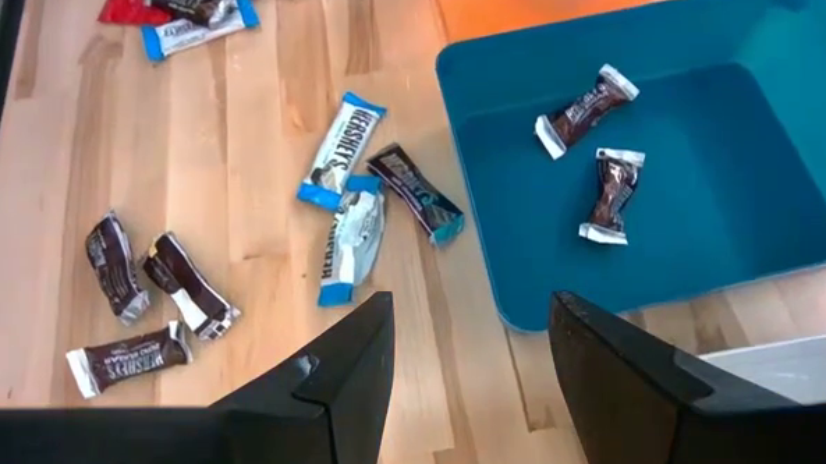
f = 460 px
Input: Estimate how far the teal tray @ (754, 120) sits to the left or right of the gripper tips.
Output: right by 218 millimetres
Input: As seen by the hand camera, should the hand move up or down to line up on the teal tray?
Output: up
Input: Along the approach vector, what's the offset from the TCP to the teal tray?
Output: 242 millimetres
